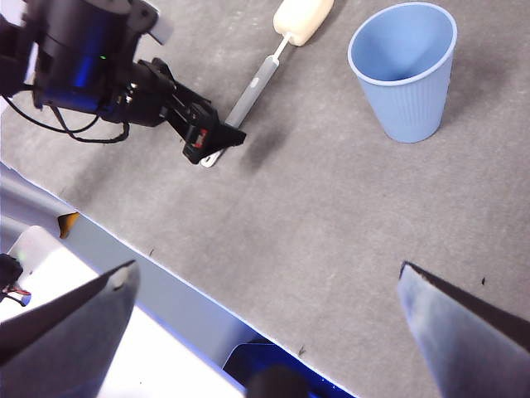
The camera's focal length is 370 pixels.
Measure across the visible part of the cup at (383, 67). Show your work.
True span ≈ 8.1 cm
Endpoints: (348, 61), (449, 78)
Apparent span = sqrt((449 - 348)^2 + (78 - 61)^2) = 102 px
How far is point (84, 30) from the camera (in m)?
0.284
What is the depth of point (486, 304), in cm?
10.0
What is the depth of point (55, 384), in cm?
8.5
